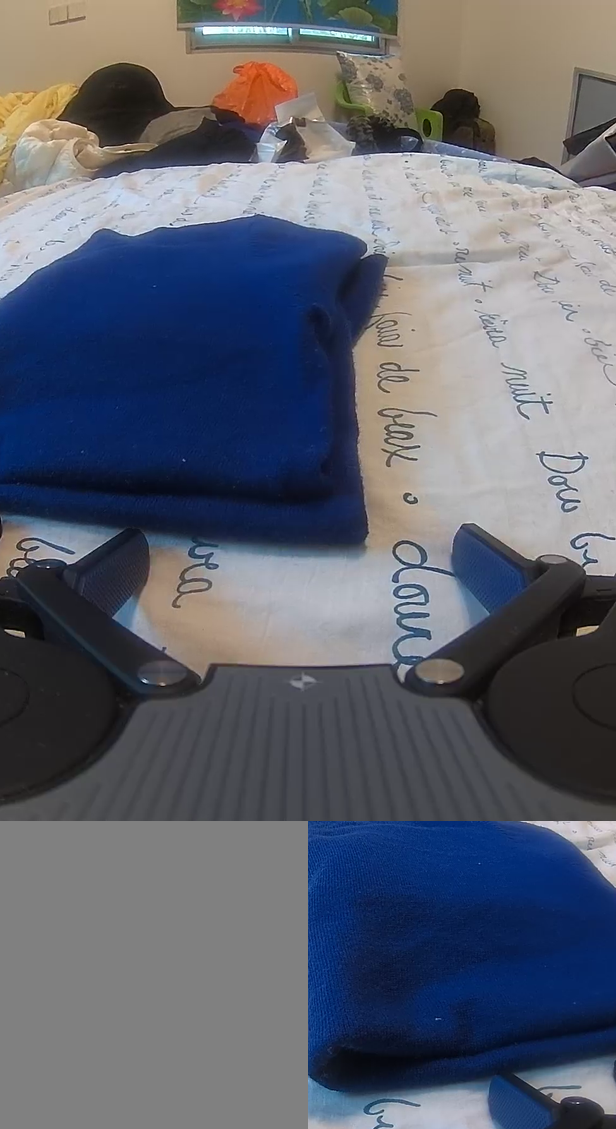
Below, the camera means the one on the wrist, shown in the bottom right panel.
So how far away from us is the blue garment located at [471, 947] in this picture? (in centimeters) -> Around 18.7 cm.
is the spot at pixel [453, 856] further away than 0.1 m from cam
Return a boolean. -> True
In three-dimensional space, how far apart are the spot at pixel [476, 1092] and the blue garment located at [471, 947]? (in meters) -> Around 0.067 m.
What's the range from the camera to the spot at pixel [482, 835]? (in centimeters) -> Around 28.4 cm.
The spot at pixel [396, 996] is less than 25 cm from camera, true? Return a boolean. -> True
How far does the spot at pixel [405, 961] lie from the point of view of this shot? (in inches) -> Around 6.7 in.
